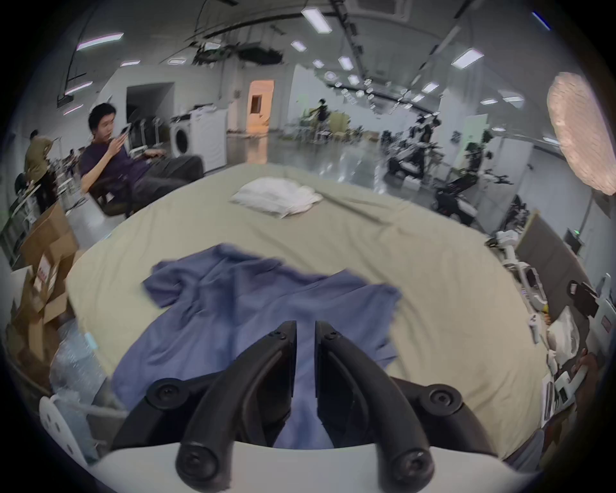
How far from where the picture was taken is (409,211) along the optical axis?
2.565 ft

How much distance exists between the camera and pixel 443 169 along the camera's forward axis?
3.112 metres

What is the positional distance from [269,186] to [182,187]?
1.382 feet

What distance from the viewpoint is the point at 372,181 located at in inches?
108.68

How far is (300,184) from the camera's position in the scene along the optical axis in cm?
80.3

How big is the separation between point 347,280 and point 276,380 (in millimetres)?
321

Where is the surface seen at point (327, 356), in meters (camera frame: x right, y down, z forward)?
(0.009, 0.051, 0.075)

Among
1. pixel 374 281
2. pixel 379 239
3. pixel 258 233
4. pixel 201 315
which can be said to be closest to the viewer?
pixel 201 315

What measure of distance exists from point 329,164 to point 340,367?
139.66 inches

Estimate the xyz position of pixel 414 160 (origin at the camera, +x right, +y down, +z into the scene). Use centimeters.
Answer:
(236.2, -193.4, 332.3)

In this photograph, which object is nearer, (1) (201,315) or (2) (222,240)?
(1) (201,315)

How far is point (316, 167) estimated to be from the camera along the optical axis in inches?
114.70

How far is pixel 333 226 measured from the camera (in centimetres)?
55.5

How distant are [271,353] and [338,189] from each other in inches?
32.90

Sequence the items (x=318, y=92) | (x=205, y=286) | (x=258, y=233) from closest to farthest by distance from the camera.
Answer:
(x=205, y=286)
(x=258, y=233)
(x=318, y=92)

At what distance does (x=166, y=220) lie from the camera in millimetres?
465

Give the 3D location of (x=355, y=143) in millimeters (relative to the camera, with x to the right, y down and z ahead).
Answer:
(1556, -3440, 5309)

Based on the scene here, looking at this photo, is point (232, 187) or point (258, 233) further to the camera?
point (232, 187)

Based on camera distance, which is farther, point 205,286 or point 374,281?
point 374,281

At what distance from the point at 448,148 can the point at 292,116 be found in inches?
209.74

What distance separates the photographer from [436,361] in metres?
0.250

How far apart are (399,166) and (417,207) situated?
307.1 cm

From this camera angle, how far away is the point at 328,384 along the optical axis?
7.2cm
